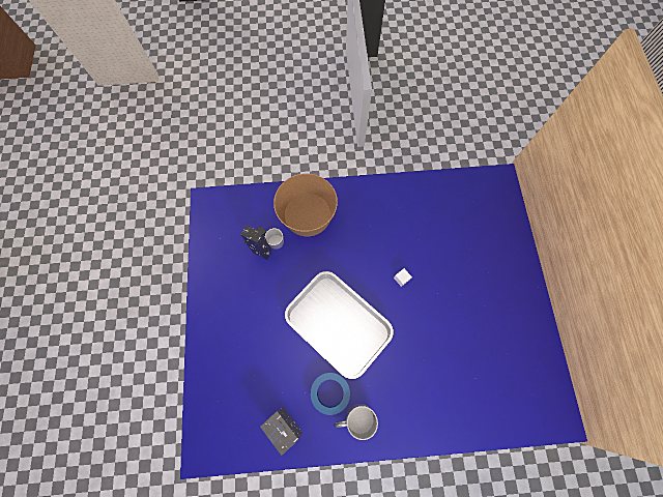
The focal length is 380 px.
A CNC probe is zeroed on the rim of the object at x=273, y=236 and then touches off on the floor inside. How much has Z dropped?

4.8 cm

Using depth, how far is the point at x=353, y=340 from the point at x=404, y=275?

25.8 cm

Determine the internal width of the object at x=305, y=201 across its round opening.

19.9 cm

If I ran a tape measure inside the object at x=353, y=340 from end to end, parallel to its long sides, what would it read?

28.0 cm

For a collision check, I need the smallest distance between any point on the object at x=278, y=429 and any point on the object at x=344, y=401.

7.4 cm

